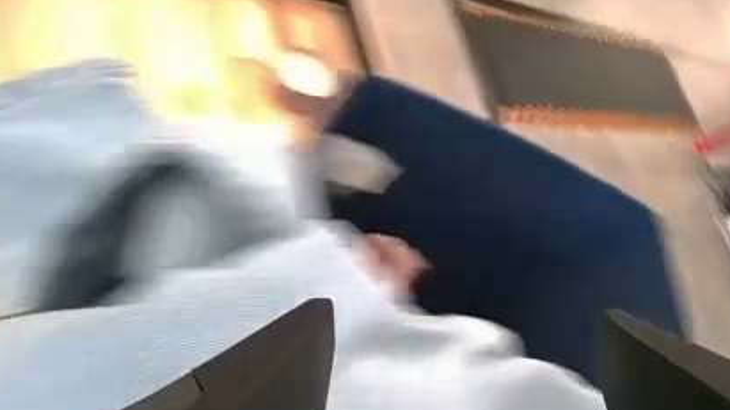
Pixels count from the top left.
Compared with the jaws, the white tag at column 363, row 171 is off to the left.
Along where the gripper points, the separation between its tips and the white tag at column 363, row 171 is 24cm.
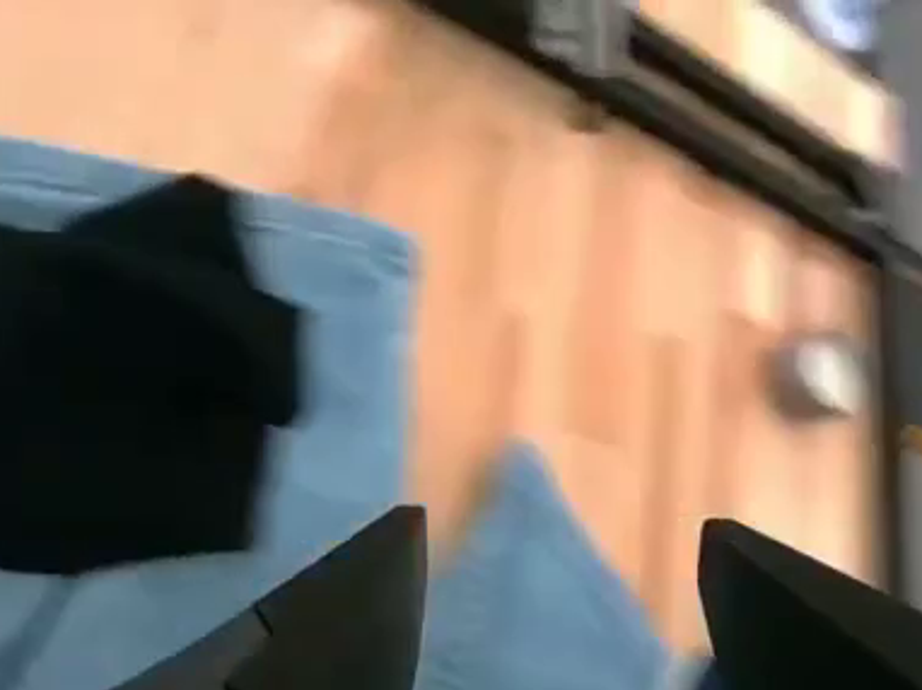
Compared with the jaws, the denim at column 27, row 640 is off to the left.
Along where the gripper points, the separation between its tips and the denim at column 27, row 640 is 13cm.
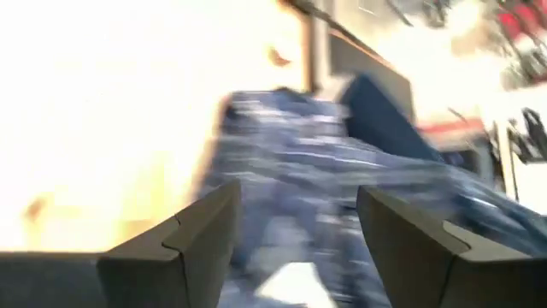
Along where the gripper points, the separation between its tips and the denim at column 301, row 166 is 7cm.
